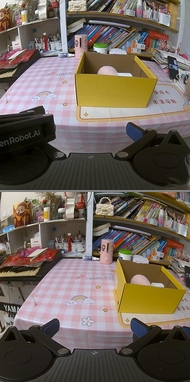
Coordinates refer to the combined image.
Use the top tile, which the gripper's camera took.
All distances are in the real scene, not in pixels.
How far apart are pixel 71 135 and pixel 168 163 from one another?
302 mm

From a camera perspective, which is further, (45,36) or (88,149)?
(45,36)

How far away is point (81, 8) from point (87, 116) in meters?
0.670

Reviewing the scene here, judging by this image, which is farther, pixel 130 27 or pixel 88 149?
pixel 130 27

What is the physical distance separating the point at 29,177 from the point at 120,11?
35.58 inches

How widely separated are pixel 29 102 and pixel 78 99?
0.191 m

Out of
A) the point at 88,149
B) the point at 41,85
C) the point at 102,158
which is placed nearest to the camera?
the point at 102,158

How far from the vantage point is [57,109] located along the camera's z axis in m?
0.337

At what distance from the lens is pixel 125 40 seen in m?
0.759

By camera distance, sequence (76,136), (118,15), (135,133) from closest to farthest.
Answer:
1. (135,133)
2. (76,136)
3. (118,15)

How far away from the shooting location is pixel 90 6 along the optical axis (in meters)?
0.574

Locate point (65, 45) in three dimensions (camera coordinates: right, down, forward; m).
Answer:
(-0.208, -0.352, 0.697)

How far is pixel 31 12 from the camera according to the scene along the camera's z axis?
0.592 metres

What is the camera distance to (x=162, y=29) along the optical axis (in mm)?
822

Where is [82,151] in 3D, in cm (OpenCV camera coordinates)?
(-4.4, 20.2, 35.6)

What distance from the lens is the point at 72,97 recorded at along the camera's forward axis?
0.386 m

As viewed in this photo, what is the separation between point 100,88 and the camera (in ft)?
1.000

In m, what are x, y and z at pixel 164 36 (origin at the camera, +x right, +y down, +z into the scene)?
(0.625, -0.520, 0.722)

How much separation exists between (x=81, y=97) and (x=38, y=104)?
160 millimetres

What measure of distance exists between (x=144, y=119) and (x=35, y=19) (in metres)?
1.005

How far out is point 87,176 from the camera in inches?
1.57

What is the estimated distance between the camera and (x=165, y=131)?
0.331 meters

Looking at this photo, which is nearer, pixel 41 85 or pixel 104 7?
pixel 41 85
